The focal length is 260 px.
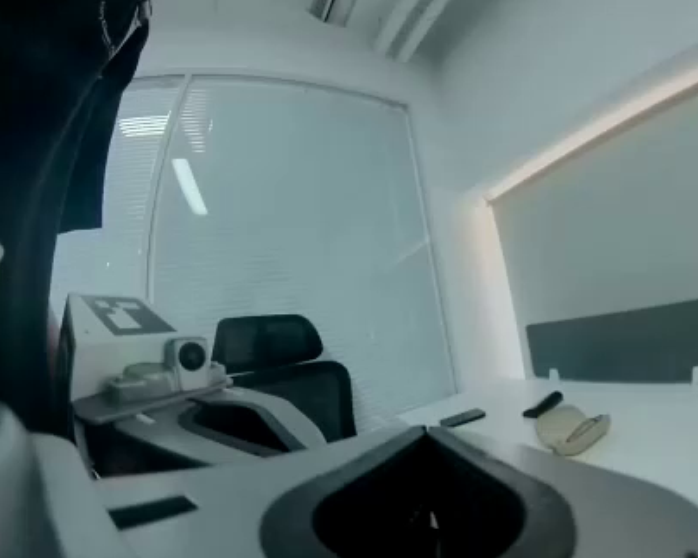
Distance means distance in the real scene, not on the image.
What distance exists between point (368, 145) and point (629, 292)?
4.335 ft

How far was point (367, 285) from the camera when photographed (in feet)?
3.488

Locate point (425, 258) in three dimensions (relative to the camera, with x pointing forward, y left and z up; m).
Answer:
(1.164, -0.350, 0.099)

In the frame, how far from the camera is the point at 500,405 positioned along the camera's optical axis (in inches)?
28.56

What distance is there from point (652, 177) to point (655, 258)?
296 mm

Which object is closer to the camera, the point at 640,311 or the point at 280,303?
the point at 640,311

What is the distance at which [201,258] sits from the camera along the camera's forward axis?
0.924 metres

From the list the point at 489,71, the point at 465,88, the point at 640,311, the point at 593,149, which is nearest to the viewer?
the point at 640,311

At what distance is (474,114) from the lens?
1.169 metres

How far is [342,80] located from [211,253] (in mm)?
1103

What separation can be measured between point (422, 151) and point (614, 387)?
1389 mm

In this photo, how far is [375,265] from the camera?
109.5 centimetres

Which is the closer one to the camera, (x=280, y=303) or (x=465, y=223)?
(x=280, y=303)

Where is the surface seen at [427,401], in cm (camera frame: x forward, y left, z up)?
(99.3, -31.2, -52.3)

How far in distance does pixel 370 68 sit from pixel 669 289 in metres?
1.837

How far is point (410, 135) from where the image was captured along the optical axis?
1.321 meters

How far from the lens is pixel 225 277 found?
0.933 meters

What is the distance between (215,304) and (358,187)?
75.1 centimetres

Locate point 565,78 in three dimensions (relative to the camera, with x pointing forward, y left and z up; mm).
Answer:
(641, -770, 824)

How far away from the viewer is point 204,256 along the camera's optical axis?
0.928 metres

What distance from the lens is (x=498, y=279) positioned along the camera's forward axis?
122.1cm

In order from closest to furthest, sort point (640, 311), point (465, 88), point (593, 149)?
point (640, 311), point (593, 149), point (465, 88)
